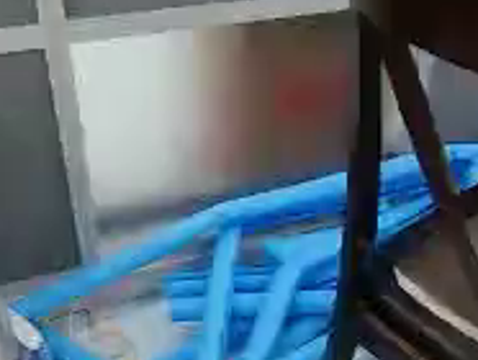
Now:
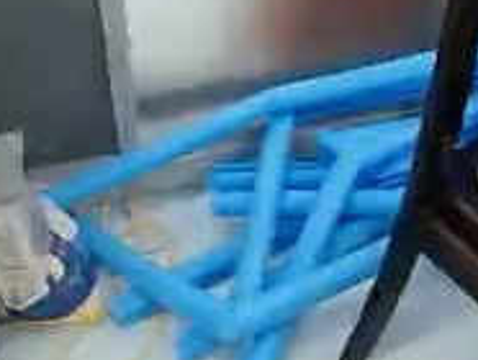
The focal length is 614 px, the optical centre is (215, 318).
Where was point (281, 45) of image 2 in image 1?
[225, 168]
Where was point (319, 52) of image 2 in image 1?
[260, 172]
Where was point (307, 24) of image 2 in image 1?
[246, 150]
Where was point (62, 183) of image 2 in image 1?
[28, 296]
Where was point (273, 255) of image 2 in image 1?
[228, 354]
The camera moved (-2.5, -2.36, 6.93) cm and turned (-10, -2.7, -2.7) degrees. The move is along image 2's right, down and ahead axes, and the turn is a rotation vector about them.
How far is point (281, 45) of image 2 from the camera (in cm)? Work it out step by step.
Same point in image 1: (225, 168)
Lens distortion: small
Without the rotation = (225, 168) rotated by (10, 2.7, 2.7) degrees = (266, 49)
Shift in x = 266 − 281 = -15 px
Pixels from centre = 266 − 215 = 51 px
Depth = (focal length × move right − pixels from centre × move ahead) / shift = (614 × (-2.5) − 51 × 6.93) / (-15) = (-1535 − 353.43) / (-15) = -1888.43 / (-15) = 125.9 cm
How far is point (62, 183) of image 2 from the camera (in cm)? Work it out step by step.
Same point in image 1: (28, 296)
Lens distortion: small
Without the rotation = (28, 296) rotated by (10, 2.7, 2.7) degrees = (59, 180)
Shift in x = 59 − 62 = -3 px, too small to triangulate
Depth by eye ≈ 128.0 cm
